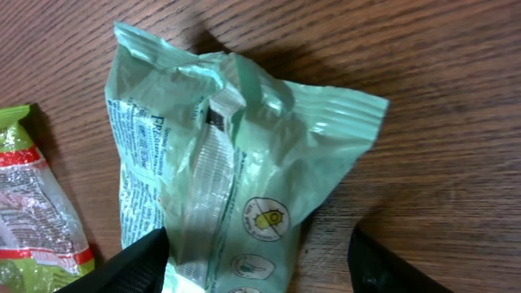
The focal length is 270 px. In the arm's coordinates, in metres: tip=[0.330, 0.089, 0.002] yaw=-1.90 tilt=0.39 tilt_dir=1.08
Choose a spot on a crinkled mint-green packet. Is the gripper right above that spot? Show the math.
Crinkled mint-green packet: at (241, 142)
Going straight down, the gripper lands at: (257, 242)
Offset right in the image ≈ 0.001 m
Offset up in the image ≈ 0.044 m
Image right, in the arm's axes = (cos(yaw), sin(yaw)) = (cos(-1.90), sin(-1.90)) = (-0.323, -0.946)
Image up, in the arm's axes = (-sin(yaw), cos(yaw)) = (0.946, -0.323)
Move = offset right × image right + offset up × image up = 0.001 × (-0.323, -0.946) + 0.044 × (0.946, -0.323) = (0.041, -0.015) m
Target = tip + move = (0.330, 0.089) + (0.041, -0.015) = (0.371, 0.074) m
Distance to move = √(0.041² + (-0.015)²) = 0.044 m
Lined up (within 0.02 m)? 0.044 ≥ 0.02, so no
